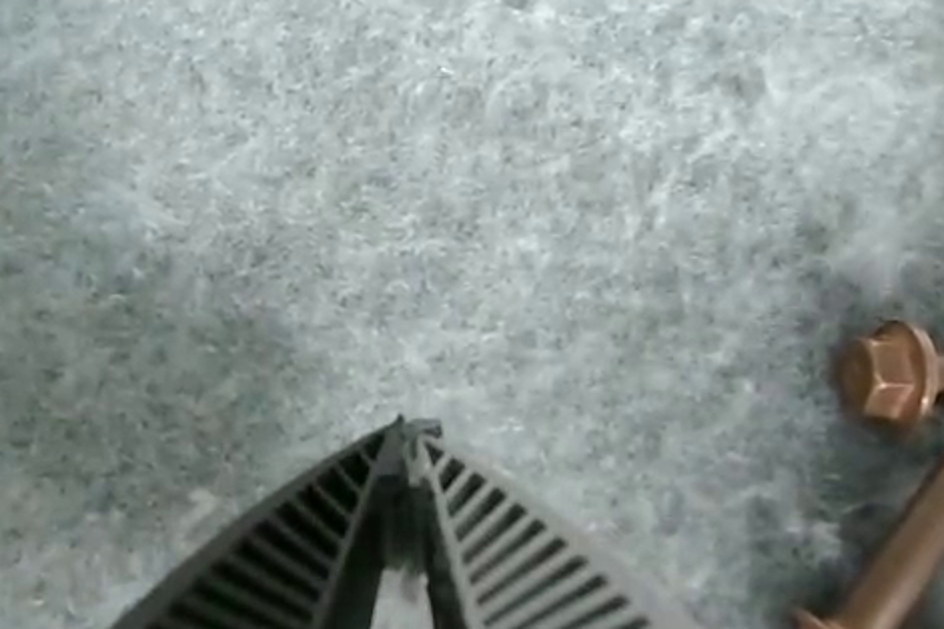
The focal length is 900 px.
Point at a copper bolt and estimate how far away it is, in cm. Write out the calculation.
Location: (894, 373)
Opposite edges: (900, 424), (931, 340)
Span in the image = √((931 − 900)² + (424 − 340)²) = 90 px
Actual span ≈ 1.6 cm
Distance = focal length × actual span / span in the image = 900 × 1.6 / 90 = 16.0 cm
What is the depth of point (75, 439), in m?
0.168
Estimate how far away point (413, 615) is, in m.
0.161
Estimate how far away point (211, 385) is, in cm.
17.0
